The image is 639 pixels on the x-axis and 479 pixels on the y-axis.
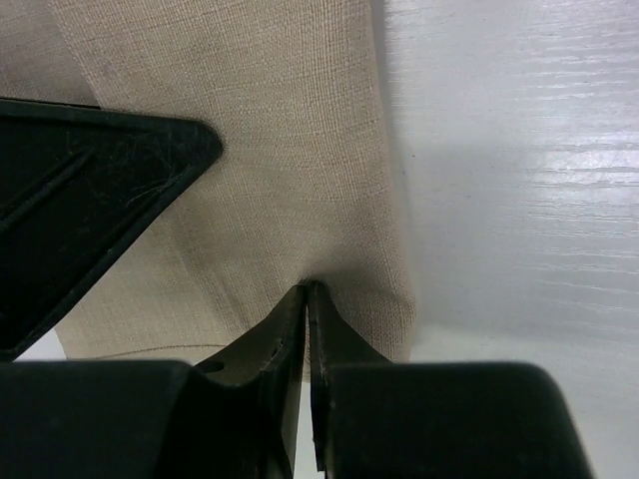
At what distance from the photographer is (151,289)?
0.547 feet

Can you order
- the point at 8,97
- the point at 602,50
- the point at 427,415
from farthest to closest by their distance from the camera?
the point at 8,97 → the point at 602,50 → the point at 427,415

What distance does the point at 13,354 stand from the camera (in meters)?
0.097

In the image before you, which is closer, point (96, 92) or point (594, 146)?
point (594, 146)

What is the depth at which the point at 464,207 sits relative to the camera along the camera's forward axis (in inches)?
4.73

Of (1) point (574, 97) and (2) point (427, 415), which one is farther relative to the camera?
(1) point (574, 97)

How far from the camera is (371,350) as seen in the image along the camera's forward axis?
85mm

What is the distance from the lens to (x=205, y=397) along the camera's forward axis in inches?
1.38

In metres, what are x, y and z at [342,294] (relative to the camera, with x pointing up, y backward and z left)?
(-0.019, -0.141, -0.008)

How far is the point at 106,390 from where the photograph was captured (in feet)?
0.107

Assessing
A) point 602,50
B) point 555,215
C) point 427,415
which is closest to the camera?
point 427,415

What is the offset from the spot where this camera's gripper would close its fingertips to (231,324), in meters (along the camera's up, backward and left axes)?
(-0.015, -0.015, 0.032)

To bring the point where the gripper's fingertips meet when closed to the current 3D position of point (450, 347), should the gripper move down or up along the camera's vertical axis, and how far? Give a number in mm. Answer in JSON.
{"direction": "down", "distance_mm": 20}

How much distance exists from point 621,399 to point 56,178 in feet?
0.627

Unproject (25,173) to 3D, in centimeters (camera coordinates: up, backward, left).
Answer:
(1.8, -9.9, 7.5)

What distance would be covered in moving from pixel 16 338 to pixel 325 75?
0.105 meters

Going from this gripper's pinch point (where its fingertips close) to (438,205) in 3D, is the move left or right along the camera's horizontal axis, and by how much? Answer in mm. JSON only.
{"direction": "right", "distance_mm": 42}

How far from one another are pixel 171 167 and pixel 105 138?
0.061 ft

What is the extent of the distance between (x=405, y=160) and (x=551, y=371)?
0.304 ft

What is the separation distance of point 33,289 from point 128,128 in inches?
1.96

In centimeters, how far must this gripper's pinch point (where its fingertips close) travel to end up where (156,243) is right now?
6.2

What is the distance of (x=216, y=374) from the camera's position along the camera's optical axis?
7.0cm

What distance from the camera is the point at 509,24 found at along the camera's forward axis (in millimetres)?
95

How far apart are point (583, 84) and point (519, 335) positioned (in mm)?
82

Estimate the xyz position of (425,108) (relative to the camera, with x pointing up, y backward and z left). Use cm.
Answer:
(3.8, -11.0, -2.9)

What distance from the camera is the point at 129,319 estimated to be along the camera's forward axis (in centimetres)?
17.8

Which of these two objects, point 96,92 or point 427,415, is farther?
point 96,92
